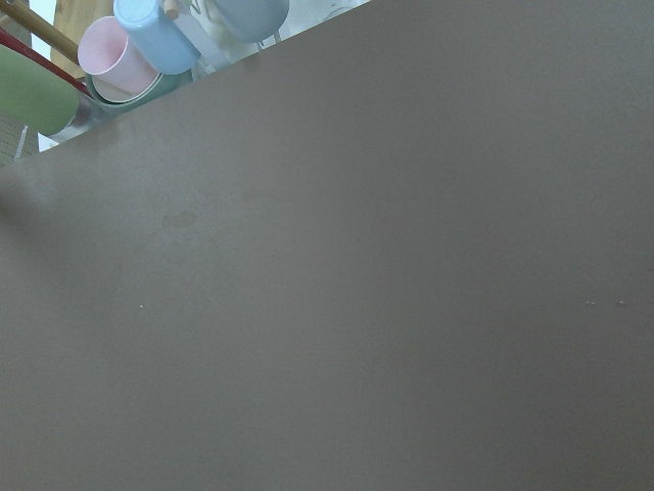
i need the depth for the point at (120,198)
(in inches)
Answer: From where the picture was taken, the point at (120,198) is about 20.0 in away.
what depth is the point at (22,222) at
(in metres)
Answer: The camera sees the point at (22,222) at a depth of 0.542 m.
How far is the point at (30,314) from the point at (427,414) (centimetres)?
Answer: Straight-line distance, the point at (30,314) to the point at (427,414): 42.7 cm.
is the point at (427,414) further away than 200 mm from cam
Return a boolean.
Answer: true
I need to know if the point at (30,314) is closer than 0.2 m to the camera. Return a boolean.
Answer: false
